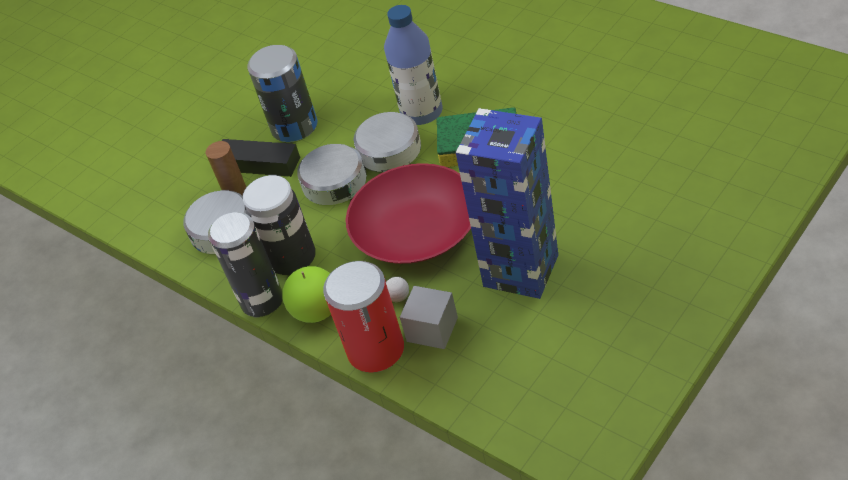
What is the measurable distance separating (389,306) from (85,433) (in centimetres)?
122.9

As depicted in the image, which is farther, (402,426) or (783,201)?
(402,426)

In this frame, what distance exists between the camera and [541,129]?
45.35 inches

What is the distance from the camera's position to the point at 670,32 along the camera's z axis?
153.7 cm

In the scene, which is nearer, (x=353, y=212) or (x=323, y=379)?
(x=353, y=212)

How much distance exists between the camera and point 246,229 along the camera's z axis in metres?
1.231

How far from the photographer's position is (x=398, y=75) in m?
1.440

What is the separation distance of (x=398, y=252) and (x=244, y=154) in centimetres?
27.9

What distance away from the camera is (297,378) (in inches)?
86.48

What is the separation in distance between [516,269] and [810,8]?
174.8 cm

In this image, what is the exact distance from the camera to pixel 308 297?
4.130ft

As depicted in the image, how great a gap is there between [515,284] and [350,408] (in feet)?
3.075

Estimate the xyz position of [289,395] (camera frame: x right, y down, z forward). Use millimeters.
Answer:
(-262, 303, 2173)

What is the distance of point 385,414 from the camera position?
6.908 feet

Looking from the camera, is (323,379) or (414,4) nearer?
(414,4)

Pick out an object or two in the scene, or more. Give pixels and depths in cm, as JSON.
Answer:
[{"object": "block", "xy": [265, 157], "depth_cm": 147.0}, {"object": "jar", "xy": [279, 224], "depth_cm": 128.6}]

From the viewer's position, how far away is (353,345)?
47.29 inches

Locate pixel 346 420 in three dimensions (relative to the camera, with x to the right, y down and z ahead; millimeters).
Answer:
(-147, 342, 2112)
